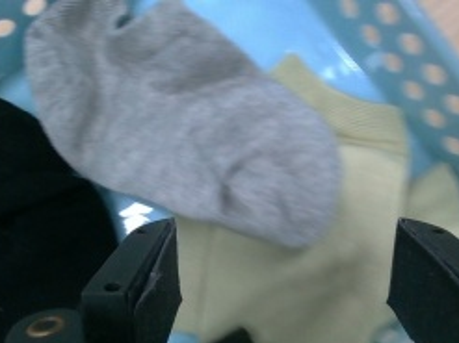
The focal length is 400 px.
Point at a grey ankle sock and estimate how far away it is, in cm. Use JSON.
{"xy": [170, 119], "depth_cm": 16.9}
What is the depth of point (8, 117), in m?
0.16
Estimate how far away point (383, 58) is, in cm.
17.4
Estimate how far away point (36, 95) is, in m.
0.16
